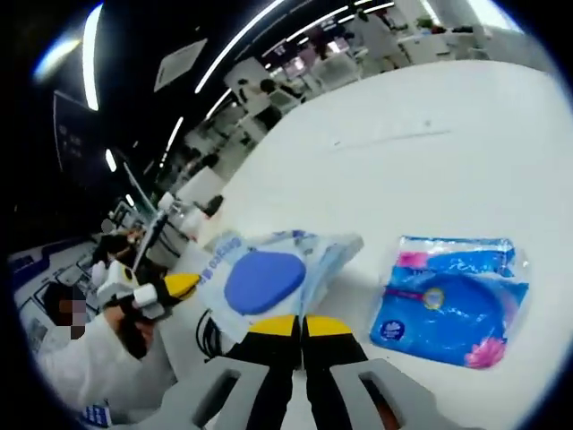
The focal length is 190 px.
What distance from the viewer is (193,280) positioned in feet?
0.699

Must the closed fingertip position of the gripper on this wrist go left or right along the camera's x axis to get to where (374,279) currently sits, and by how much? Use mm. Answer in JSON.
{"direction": "right", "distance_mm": 67}

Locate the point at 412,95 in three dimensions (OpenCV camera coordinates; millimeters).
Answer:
(293, -321, 328)

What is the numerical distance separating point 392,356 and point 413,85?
0.617m

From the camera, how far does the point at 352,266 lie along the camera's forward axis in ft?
0.644

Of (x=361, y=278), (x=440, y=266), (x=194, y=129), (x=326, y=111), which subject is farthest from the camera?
(x=194, y=129)

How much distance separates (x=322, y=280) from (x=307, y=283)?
0.012m

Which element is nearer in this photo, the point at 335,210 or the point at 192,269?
the point at 335,210

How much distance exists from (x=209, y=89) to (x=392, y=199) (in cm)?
456.7

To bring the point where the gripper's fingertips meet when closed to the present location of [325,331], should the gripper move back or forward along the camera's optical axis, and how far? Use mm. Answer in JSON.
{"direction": "back", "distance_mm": 43}

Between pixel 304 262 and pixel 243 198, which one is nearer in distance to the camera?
pixel 304 262

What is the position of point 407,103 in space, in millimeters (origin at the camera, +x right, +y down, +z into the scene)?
(261, -278, 318)

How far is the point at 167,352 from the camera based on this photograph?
0.979ft

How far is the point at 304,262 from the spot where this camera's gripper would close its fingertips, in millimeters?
29

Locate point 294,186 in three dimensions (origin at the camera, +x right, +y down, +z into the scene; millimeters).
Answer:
(-3, -73, 377)

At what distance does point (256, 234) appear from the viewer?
1.159 feet

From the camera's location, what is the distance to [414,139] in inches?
9.68

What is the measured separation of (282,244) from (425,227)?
0.490ft

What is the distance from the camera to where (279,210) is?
13.85 inches

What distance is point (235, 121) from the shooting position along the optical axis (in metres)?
3.669

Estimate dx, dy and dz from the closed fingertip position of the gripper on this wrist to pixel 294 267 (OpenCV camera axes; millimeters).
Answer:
(-13, -20, 18)

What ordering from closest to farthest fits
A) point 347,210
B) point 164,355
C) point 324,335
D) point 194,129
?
point 324,335 → point 347,210 → point 164,355 → point 194,129

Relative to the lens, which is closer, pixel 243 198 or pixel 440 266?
pixel 440 266

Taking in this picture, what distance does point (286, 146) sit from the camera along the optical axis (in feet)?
1.849

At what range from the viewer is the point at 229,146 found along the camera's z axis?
3.993 m

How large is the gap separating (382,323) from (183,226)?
33.2cm

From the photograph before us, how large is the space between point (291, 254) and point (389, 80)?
2.326ft
